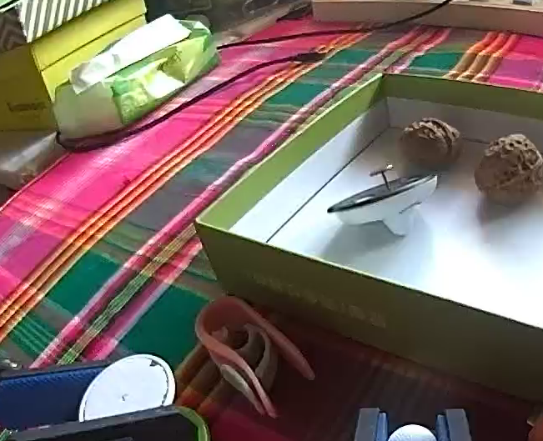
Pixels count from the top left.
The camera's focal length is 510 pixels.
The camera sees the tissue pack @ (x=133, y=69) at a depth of 40 cm.
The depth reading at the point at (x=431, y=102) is 26 cm.
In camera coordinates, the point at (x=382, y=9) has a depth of 47 cm.
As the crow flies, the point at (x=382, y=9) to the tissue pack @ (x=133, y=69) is 24 cm.
